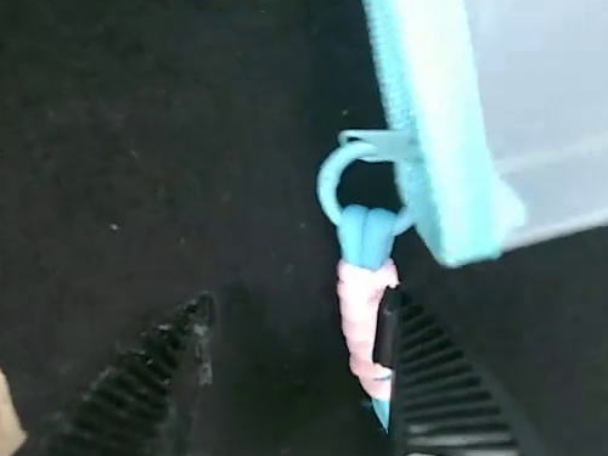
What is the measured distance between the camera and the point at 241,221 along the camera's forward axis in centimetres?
13.3

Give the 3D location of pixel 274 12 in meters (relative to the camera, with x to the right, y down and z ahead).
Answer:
(-0.006, -0.045, 0.115)

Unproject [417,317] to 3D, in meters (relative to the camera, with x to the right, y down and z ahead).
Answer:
(0.024, 0.019, 0.116)

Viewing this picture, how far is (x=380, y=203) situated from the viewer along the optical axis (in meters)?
0.136

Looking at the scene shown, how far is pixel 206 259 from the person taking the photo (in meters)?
0.135

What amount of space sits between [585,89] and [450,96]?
0.047 metres

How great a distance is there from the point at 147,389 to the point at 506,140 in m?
0.095

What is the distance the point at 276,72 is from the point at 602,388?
0.406 ft

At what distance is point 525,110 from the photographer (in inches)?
4.97

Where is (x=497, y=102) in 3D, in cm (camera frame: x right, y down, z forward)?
(4.3, -2.8, 12.5)

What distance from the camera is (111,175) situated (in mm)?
126

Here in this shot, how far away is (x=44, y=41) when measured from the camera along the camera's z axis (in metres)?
0.115

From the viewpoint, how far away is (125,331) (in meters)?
0.141

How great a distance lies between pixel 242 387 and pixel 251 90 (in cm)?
8.1

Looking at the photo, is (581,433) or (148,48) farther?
(581,433)

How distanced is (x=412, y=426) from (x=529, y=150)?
7.2 centimetres

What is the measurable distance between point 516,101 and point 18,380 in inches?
5.64

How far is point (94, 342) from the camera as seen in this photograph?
142mm

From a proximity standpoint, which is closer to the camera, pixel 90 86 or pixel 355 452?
pixel 90 86

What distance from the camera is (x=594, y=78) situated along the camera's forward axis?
125 mm
